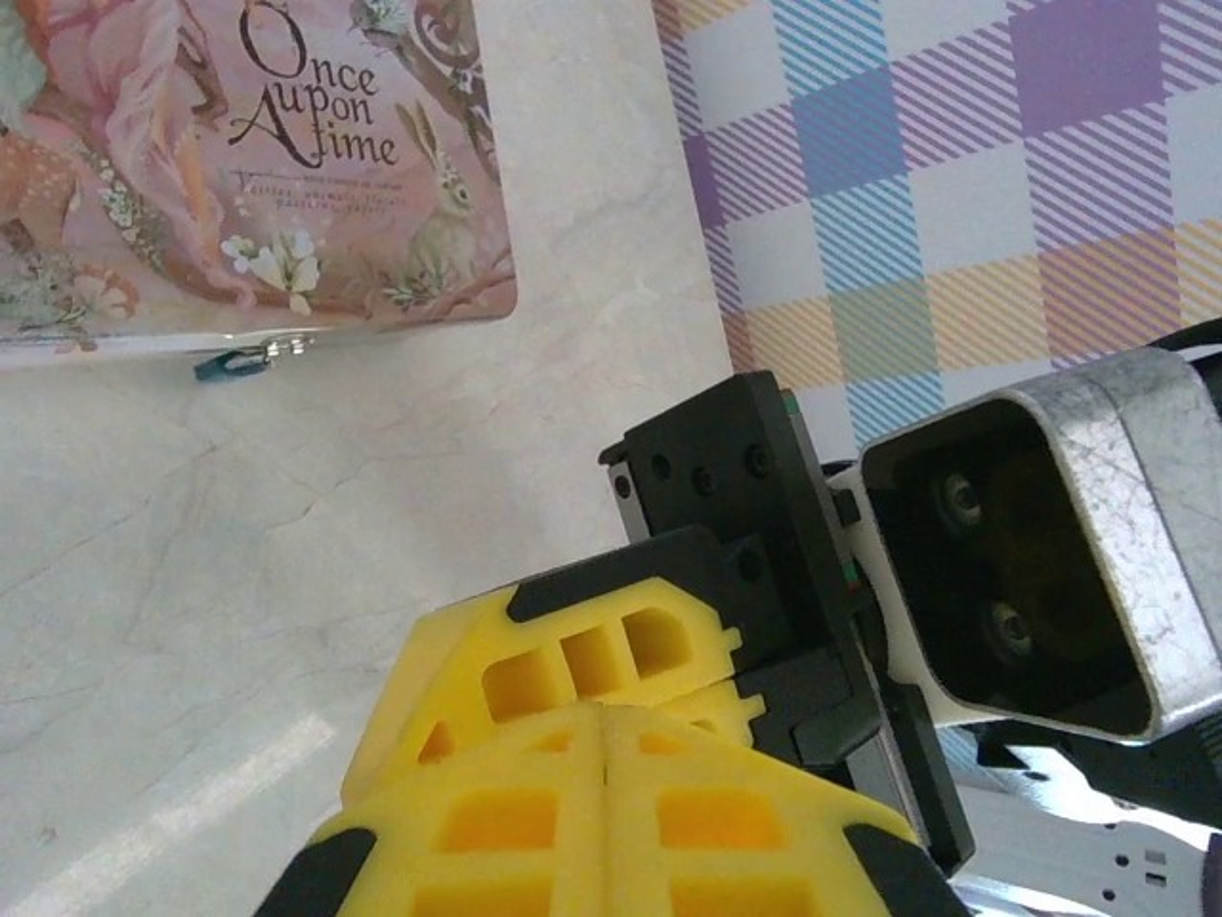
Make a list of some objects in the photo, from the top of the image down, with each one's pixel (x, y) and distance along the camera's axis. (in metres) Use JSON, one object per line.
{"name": "pink book-shaped case", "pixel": [176, 174], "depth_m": 0.251}
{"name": "checkered tablecloth", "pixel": [909, 211], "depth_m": 0.642}

